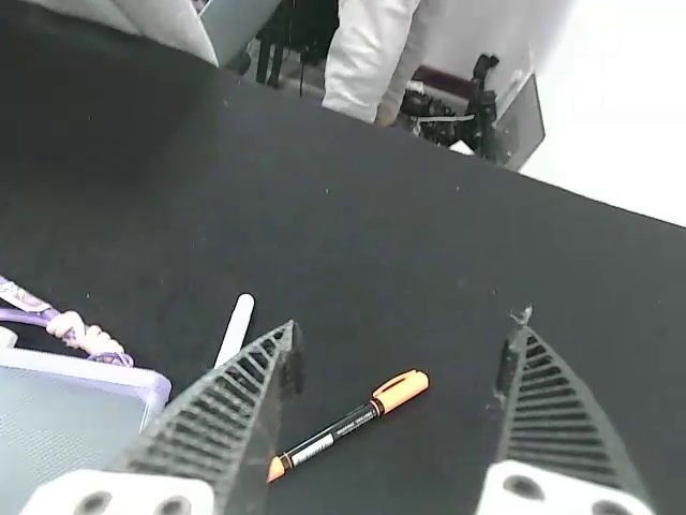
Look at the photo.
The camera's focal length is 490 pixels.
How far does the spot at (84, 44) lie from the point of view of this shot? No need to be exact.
Around 43 cm.
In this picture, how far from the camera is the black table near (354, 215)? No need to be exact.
Around 40 cm.
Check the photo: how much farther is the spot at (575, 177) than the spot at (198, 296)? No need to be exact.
Around 70 cm.
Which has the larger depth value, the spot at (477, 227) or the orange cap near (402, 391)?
The spot at (477, 227).
